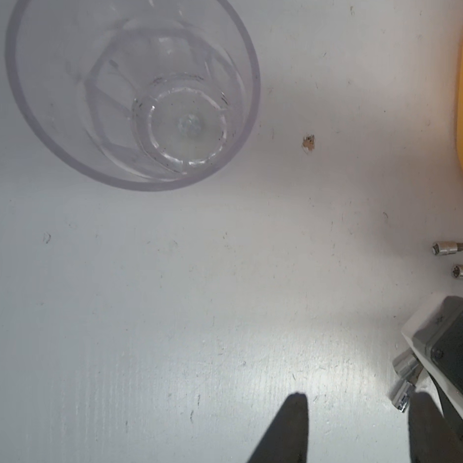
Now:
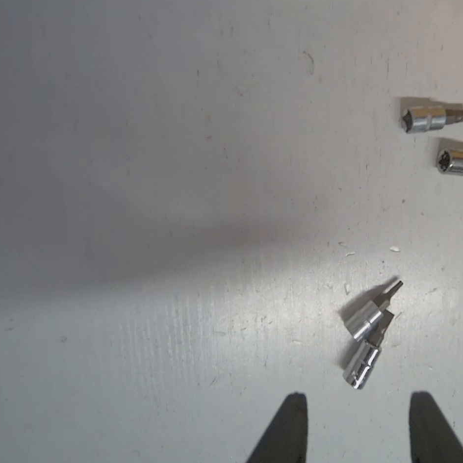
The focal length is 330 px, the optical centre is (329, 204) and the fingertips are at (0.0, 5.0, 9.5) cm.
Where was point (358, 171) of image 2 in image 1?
[407, 275]
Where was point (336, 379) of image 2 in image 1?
[387, 406]
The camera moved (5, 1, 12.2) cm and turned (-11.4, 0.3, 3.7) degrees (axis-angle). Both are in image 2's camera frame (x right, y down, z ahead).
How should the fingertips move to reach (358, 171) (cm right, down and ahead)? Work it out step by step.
Same point in image 1: (407, 275)
Lens distortion: small
Without the rotation = (407, 275) rotated by (11.4, -0.3, -3.7) degrees = (406, 203)
Shift in x = 406 - 358 = 48 px
Pixels from centre = 406 - 329 = 77 px
Depth = (focal length · move right - pixels from centre · move ahead) / shift = (330 · 5 - 77 · 12.2) / 48 = (1650 - 939.4) / 48 = 710.6 / 48 = 14.8 cm
Right of the camera = (x - centre x) · depth / focal length = (358 - 329) · 14.8 / 330 = 1.3 cm
Down from the camera = (y - centre y) · depth / focal length = (171 - 204) · 14.8 / 330 = -1.5 cm
Offset = (right, down, depth) - fingertips = (1.3, -1.5, 14.8) - (0.0, 5.0, 9.5) = (1.3, -6.5, 5.3) cm
Between the fingers? no
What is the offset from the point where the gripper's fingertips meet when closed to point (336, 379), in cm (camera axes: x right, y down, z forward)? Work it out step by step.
Same point in image 1: (387, 406)
Lens distortion: small, but non-square pixels can throw off triangulation
Depth ≈ 16.9 cm
Right of the camera ≈ 0.3 cm
Down from the camera ≈ 8.4 cm
Offset = (right, down, depth) - fingertips = (0.3, 8.4, 16.9) - (0.0, 5.0, 9.5) = (0.3, 3.4, 7.4) cm
Between the fingers? no
